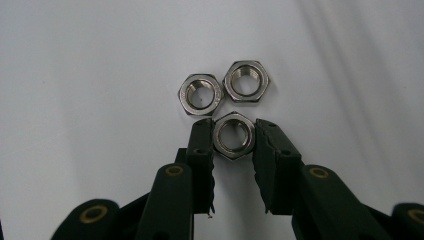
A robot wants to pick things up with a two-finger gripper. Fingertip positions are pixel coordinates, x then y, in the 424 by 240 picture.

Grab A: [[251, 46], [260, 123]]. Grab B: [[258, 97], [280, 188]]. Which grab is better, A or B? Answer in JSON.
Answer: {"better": "A", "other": "finger_hits_object"}

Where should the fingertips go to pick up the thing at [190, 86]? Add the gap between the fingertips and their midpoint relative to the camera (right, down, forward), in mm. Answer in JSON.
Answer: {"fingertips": [[143, 98], [307, 87]], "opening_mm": 87, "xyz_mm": [5, -14, 115]}

